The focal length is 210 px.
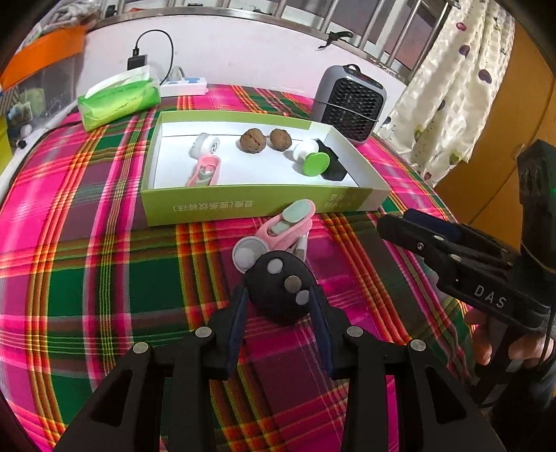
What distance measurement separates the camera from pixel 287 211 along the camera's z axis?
0.151 m

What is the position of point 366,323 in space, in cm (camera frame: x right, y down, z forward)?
(6.7, 6.6, 14.3)

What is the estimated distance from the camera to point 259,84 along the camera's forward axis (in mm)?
480

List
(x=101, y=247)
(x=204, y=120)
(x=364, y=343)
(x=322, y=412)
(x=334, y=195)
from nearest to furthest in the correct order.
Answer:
(x=364, y=343)
(x=322, y=412)
(x=101, y=247)
(x=334, y=195)
(x=204, y=120)

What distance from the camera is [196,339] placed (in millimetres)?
71

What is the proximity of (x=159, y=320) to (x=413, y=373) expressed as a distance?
129mm

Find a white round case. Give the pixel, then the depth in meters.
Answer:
(206, 144), 0.184 meters

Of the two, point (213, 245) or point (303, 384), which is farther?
point (213, 245)

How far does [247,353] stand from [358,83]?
36.2cm

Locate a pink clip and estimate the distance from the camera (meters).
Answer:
(205, 172), 0.169 meters

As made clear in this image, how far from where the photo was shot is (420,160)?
2.277ft

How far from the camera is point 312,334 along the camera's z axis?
0.129m

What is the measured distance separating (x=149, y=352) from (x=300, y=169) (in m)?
0.229

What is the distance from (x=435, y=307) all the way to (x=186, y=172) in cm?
28.9

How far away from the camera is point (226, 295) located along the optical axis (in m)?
0.130

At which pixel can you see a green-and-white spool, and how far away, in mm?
(315,163), 224 mm

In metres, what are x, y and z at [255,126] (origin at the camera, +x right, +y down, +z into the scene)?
(-0.029, -0.142, 0.248)

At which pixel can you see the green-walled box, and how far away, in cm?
[243, 205], 15.7 cm

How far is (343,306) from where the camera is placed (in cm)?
14.8

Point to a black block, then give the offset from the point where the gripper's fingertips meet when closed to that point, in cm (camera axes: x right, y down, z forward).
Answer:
(332, 163), offset (6.4, -11.9, 10.4)

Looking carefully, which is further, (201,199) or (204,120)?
(204,120)

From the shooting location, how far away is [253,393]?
0.316 feet
